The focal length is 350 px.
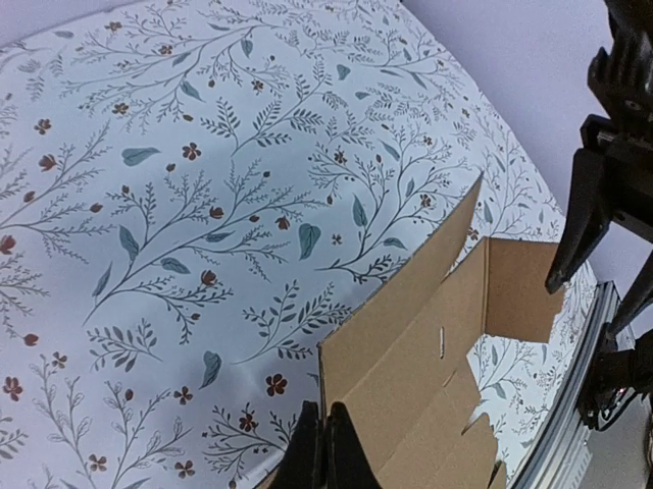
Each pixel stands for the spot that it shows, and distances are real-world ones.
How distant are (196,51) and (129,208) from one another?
7.44 inches

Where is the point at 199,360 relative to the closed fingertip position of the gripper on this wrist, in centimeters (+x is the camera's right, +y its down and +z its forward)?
(-8.8, 3.3, 13.2)

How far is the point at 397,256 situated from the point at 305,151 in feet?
0.435

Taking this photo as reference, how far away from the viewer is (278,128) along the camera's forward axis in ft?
1.047

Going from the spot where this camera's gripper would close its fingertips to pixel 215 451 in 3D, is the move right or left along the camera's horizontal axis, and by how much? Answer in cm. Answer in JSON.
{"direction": "left", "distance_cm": 7.6}

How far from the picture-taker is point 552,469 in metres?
0.322

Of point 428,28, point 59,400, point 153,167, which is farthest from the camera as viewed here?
point 428,28

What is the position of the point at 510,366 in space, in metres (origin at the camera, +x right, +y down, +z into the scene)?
(0.215, 0.147, 0.344)

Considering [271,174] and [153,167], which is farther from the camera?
[271,174]

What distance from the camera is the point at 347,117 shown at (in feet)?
1.188

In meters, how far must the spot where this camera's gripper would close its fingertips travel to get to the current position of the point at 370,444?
0.114

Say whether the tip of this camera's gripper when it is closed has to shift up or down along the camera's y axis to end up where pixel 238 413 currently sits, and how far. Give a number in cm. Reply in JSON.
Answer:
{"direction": "down", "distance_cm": 7.2}

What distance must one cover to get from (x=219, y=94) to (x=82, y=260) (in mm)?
197

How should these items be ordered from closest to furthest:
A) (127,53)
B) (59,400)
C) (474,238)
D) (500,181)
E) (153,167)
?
(59,400)
(153,167)
(127,53)
(474,238)
(500,181)

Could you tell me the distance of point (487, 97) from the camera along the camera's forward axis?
0.569 metres

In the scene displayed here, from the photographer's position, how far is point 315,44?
0.388 m

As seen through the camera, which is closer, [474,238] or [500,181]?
[474,238]

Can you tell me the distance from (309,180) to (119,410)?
9.64 inches

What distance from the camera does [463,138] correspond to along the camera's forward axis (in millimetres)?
445

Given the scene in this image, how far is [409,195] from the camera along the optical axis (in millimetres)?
360

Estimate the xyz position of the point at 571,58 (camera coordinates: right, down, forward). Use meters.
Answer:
(0.415, -0.302, 0.426)

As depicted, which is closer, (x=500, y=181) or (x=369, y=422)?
(x=369, y=422)

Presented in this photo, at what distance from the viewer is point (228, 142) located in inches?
11.49

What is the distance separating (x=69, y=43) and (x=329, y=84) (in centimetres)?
29.4

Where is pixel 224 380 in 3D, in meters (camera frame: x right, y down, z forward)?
(-0.070, 0.101, 0.227)

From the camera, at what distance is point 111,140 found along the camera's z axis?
0.811ft

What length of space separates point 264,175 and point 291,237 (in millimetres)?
60
